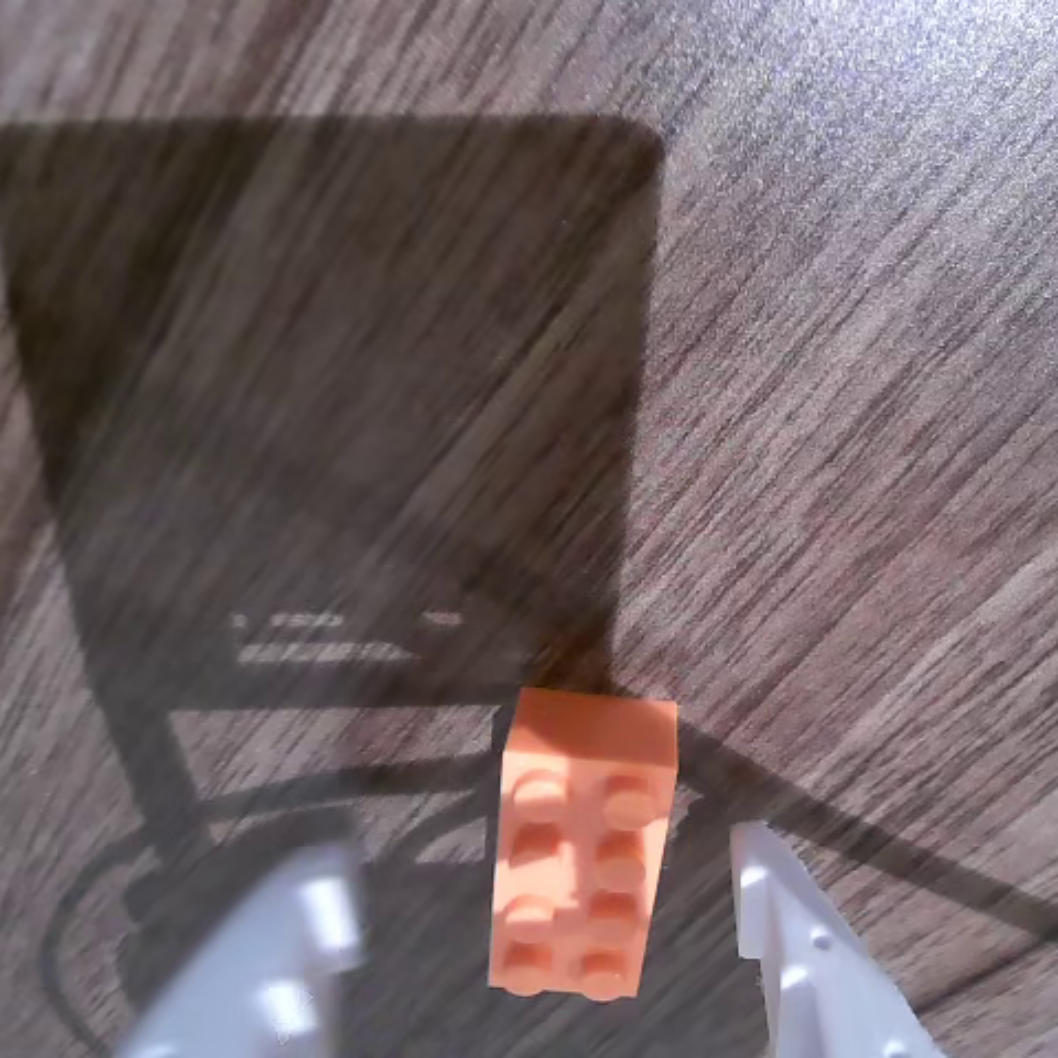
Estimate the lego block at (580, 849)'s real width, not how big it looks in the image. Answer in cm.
2
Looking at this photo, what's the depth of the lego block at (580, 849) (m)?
0.08
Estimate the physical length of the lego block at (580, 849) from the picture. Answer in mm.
35
